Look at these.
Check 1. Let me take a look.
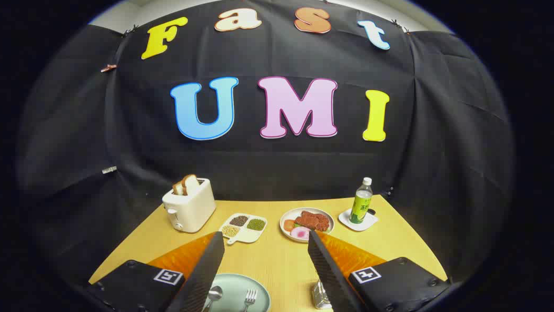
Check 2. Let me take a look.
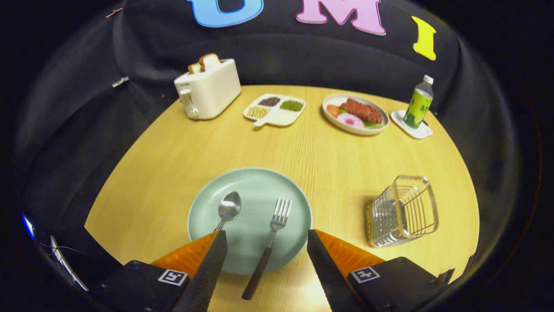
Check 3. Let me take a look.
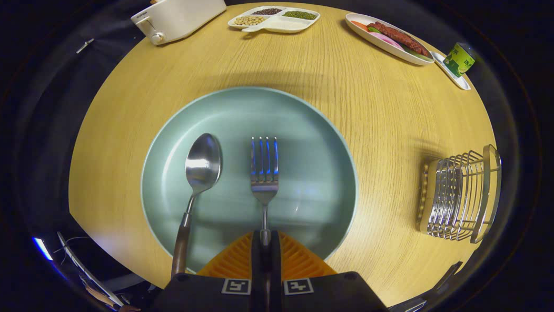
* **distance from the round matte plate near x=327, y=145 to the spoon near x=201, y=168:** 12.2 centimetres
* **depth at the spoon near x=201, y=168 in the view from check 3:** 15.6 centimetres
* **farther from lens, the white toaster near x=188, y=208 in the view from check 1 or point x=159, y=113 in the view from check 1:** Point x=159, y=113 in the view from check 1
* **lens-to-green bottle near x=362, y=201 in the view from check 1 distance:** 53.3 centimetres
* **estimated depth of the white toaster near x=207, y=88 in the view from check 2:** 42.9 centimetres
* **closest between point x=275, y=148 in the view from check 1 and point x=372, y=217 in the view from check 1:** Point x=372, y=217 in the view from check 1
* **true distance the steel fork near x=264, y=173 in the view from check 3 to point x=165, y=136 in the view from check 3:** 11.3 centimetres
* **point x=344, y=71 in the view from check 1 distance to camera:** 71.9 centimetres
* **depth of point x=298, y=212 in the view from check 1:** 68.8 centimetres
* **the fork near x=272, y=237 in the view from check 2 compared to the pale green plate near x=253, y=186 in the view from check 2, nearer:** The fork
